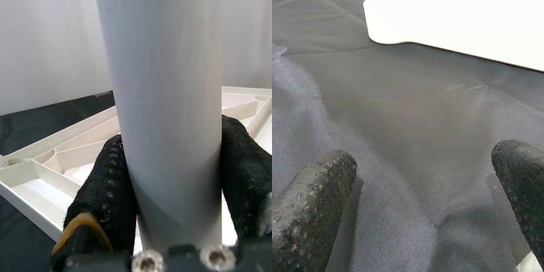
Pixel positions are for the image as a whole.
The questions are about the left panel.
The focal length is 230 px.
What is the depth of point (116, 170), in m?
0.069
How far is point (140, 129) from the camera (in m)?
0.063
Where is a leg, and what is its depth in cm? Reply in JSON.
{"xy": [163, 113], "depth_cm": 6.0}
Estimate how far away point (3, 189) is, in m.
0.260
